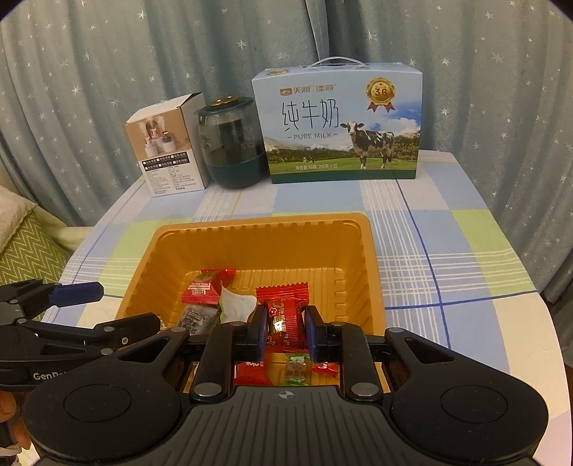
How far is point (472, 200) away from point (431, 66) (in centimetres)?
33.4

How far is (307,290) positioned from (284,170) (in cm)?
36.4

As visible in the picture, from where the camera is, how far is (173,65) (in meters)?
0.531

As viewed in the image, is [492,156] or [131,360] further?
[492,156]

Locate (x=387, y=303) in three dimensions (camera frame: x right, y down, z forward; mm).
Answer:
(118, 63, 291)

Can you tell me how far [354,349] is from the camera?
0.253 feet

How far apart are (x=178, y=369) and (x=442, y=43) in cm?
70.4

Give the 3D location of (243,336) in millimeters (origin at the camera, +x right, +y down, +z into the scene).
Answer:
(-16, 32, 95)

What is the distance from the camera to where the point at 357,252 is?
283mm

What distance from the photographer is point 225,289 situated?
1.020 feet

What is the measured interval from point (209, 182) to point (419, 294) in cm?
45.4

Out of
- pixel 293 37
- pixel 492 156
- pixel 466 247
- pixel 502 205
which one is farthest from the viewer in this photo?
pixel 502 205

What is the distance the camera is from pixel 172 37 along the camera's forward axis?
0.469 m

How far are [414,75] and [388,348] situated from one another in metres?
0.422

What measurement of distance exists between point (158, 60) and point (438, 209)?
28.95 inches

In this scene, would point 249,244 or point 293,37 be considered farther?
point 293,37

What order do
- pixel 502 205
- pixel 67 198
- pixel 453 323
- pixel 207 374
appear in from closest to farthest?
pixel 207 374 < pixel 453 323 < pixel 502 205 < pixel 67 198

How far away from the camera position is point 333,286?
313 millimetres

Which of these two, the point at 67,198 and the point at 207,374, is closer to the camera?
the point at 207,374

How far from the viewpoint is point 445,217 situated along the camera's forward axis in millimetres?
371

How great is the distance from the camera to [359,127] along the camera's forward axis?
403 millimetres

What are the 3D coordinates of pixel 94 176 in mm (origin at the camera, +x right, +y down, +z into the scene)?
(-735, -275, 808)

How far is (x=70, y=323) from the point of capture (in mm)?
323
